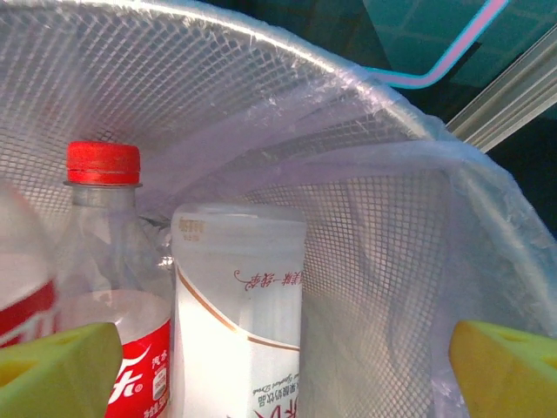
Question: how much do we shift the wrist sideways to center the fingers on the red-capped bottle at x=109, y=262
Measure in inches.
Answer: 3 in left

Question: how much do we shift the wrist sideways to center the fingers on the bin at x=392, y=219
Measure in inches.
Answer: 2 in right

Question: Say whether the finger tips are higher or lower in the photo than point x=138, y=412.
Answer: Higher

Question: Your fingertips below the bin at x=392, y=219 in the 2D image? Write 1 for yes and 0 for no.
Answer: 1

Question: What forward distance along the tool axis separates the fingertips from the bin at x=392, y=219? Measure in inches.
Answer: Around 2 in

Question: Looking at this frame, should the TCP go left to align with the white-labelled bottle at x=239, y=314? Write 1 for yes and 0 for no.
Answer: 1

